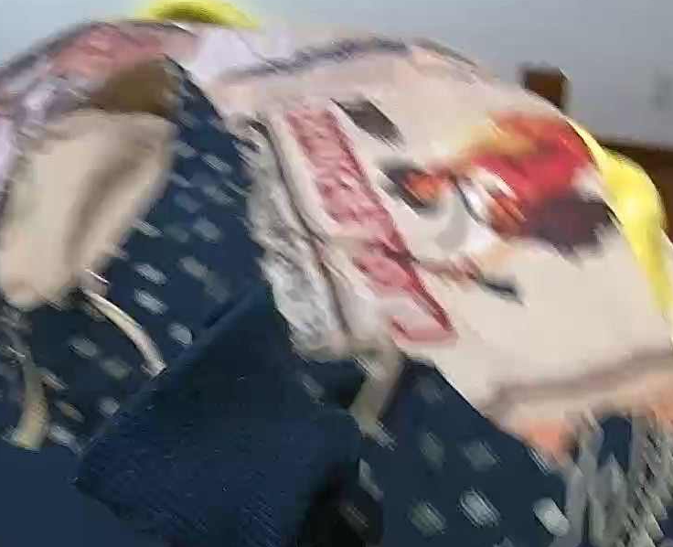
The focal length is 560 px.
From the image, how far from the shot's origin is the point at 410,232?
13.40 inches

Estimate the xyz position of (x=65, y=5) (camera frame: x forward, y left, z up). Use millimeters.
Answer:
(1217, 636, 736)

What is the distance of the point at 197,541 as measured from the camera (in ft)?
0.288

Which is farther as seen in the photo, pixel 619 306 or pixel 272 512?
pixel 619 306

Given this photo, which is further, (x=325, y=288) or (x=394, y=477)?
(x=325, y=288)

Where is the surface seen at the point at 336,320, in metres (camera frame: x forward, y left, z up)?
(0.277, 0.000, -0.023)

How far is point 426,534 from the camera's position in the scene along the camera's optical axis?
18.2cm

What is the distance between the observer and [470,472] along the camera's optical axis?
7.77 inches

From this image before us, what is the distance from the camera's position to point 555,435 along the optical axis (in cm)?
20.7

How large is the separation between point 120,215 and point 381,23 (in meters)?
1.194

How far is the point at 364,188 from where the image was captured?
0.370 meters

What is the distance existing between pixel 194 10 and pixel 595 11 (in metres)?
1.007

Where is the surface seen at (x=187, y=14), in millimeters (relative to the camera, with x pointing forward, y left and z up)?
(1254, 325, 657)

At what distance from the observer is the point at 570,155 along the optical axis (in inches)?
15.37

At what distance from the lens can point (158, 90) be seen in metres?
0.382

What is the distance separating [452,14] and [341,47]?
89.0 cm

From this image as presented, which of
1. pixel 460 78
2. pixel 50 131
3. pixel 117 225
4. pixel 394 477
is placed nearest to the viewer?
pixel 394 477

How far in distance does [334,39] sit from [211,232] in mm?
389

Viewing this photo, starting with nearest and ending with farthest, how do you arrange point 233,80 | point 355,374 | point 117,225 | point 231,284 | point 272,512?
point 272,512 < point 355,374 < point 231,284 < point 117,225 < point 233,80

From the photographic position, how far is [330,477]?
0.111 m

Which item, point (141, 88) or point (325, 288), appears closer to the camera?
point (325, 288)

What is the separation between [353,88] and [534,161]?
180 mm

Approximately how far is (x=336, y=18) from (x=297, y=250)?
3.902ft
